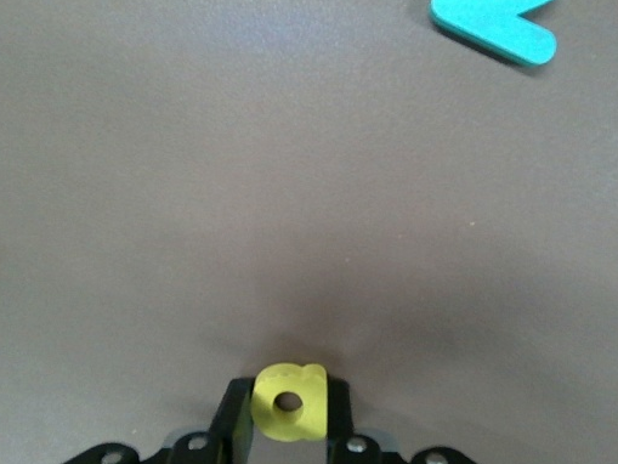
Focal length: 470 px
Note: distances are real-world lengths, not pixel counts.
[INFO] line length the point at <287, 292> to the point at <145, 401>: 6.6 centimeters
[INFO] the point at <557, 289> camera depth: 14.1 centimeters
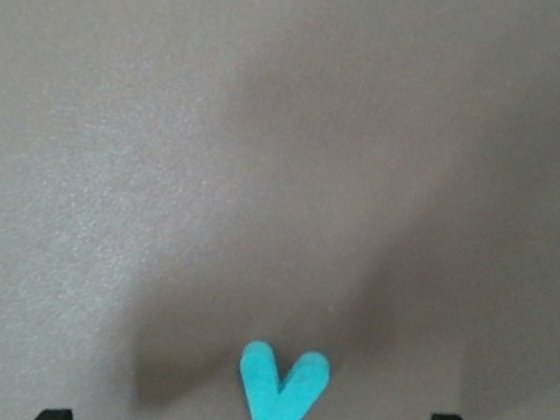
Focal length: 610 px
[INFO] line length the point at <259, 214> to the point at <270, 91>: 3.3 centimeters
[INFO] the point at <270, 91> camera depth: 15.8 centimeters
